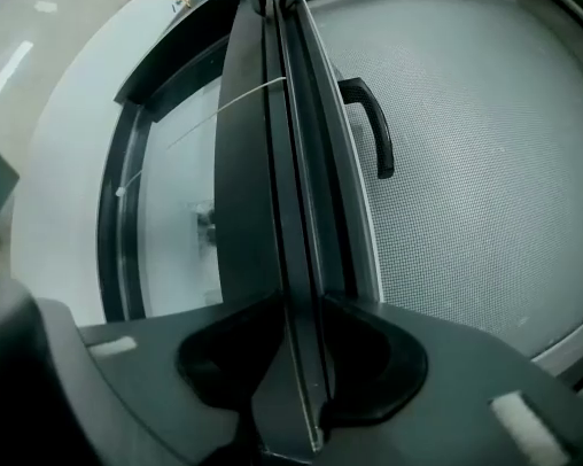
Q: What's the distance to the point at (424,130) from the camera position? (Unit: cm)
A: 15.0 cm
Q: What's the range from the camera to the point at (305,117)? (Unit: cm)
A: 11.2 cm
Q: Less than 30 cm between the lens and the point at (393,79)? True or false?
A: True
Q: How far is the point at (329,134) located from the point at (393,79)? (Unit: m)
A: 0.190 m
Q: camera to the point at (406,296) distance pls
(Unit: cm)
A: 15.9 cm
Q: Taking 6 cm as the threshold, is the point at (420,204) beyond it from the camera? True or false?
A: True
